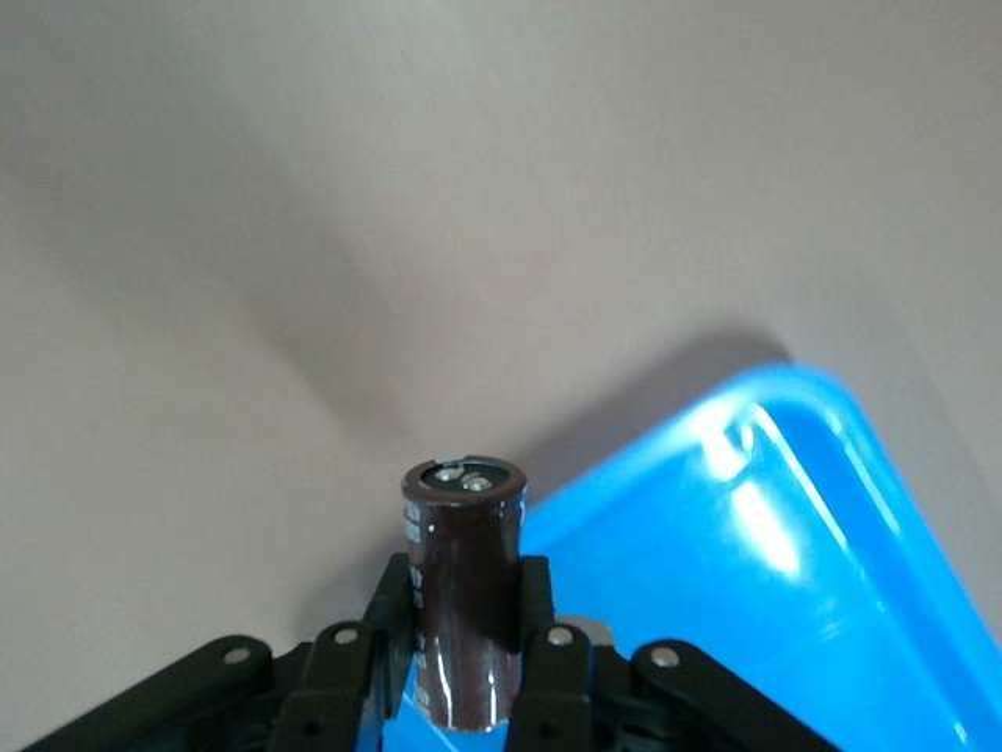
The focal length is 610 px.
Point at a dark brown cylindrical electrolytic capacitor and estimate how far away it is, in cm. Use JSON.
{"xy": [464, 502], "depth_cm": 13.3}
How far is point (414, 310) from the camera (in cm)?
25.0
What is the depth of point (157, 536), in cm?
27.3
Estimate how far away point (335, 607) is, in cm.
28.3
